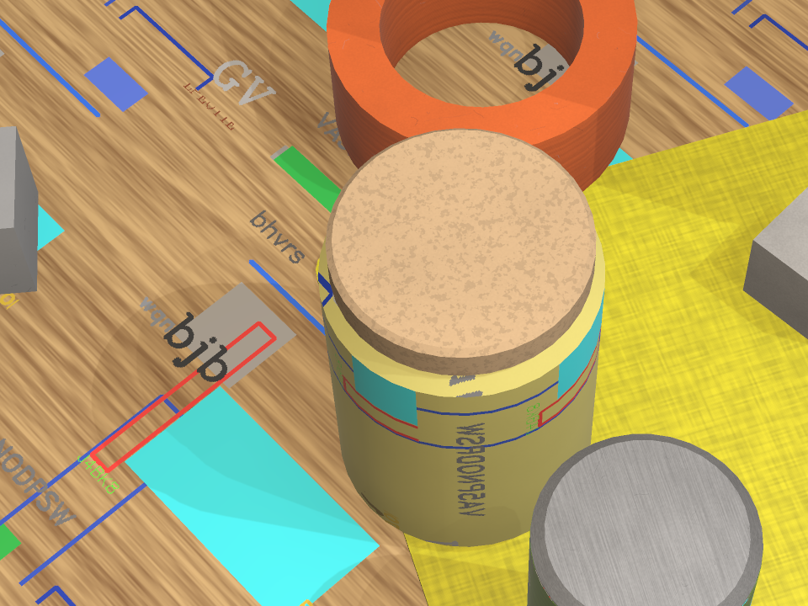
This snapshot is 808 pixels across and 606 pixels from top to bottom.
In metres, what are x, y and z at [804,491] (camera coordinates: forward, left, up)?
(0.735, -0.139, -0.065)

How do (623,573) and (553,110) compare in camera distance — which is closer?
(623,573)

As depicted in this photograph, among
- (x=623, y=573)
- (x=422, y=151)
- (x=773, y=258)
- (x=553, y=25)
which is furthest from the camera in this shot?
(x=553, y=25)

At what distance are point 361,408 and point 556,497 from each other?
87 mm

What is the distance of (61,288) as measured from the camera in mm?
790

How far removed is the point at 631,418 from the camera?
2.466ft

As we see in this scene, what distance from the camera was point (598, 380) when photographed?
76.0 cm

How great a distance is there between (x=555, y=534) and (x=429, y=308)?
77 mm

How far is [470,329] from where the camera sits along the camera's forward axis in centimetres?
61.7

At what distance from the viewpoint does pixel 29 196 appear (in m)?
0.790

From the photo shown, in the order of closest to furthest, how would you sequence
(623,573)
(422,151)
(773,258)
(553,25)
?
(623,573), (422,151), (773,258), (553,25)

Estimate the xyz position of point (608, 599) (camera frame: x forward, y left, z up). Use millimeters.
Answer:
(587, -57, -82)

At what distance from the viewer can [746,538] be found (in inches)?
23.41

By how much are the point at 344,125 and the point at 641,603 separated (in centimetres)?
27.5

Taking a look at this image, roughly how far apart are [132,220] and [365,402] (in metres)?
0.184

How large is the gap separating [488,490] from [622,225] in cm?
15.1

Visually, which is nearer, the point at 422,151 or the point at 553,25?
the point at 422,151

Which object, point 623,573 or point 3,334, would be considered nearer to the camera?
point 623,573

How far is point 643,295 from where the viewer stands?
2.550ft

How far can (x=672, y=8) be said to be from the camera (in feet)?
2.778

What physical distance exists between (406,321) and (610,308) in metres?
0.173

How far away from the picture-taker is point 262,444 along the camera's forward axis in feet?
2.474

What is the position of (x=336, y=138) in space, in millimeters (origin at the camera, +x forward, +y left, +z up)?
(820, 26, 64)
